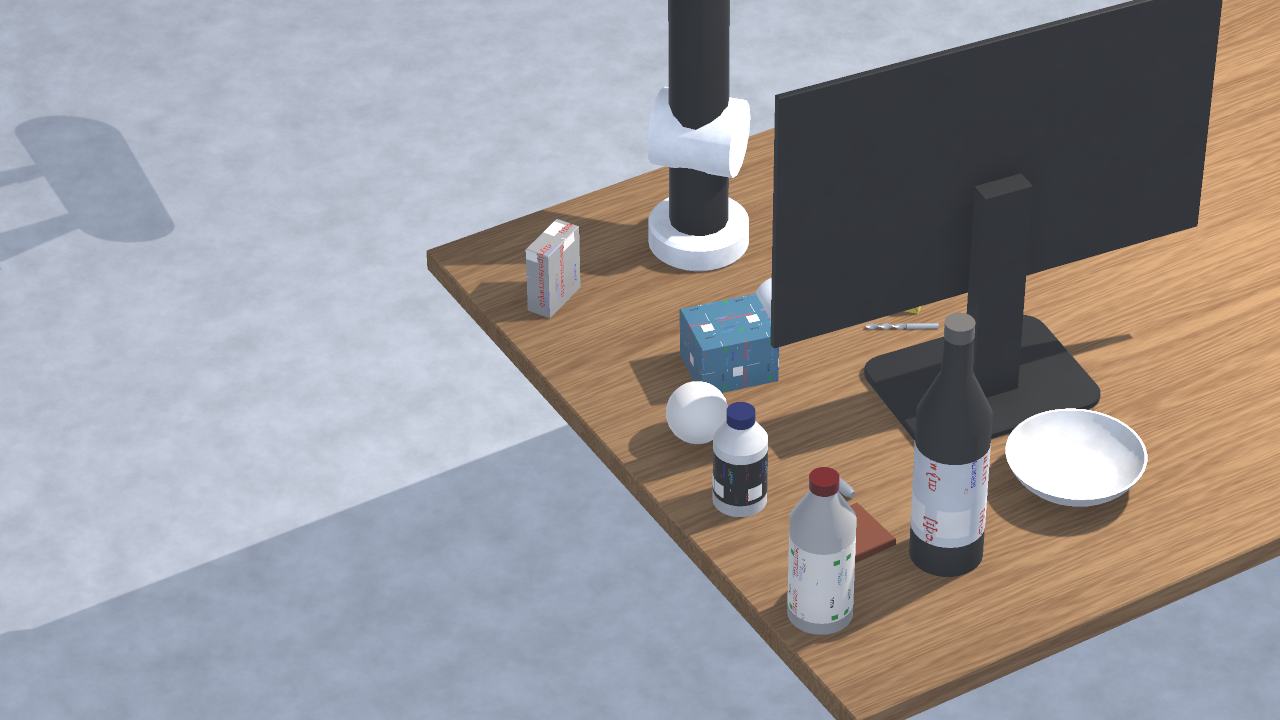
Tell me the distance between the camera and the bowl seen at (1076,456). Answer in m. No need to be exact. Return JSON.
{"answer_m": 3.8}
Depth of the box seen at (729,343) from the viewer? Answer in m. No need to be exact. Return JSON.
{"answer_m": 3.9}
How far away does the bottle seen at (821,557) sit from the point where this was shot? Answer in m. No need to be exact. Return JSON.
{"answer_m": 3.5}
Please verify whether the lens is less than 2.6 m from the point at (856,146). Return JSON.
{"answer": false}
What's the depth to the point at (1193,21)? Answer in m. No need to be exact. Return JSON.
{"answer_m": 3.7}
